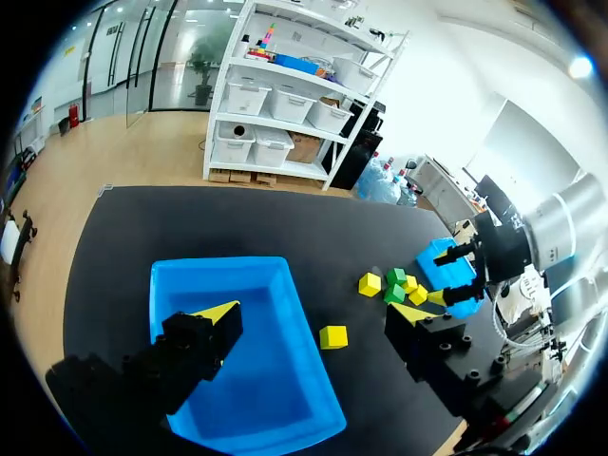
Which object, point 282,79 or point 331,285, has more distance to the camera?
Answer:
point 282,79
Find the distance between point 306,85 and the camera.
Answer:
56.4 inches
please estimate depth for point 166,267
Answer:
7.1 inches
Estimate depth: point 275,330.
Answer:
9.8 inches
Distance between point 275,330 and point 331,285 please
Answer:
5.1 inches
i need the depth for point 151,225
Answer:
10.4 inches
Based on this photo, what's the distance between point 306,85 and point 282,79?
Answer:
8.8 inches
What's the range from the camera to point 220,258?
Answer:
8.5 inches
